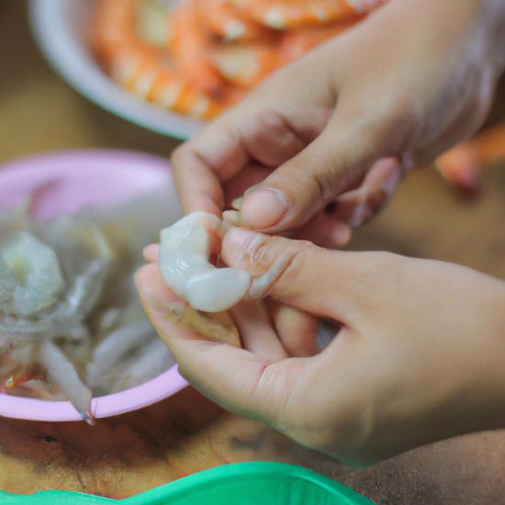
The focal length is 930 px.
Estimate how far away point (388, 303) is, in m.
0.33
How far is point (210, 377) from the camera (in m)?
0.34
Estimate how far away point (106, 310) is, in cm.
44.2
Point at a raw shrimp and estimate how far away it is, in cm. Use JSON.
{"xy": [201, 269], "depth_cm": 34.1}
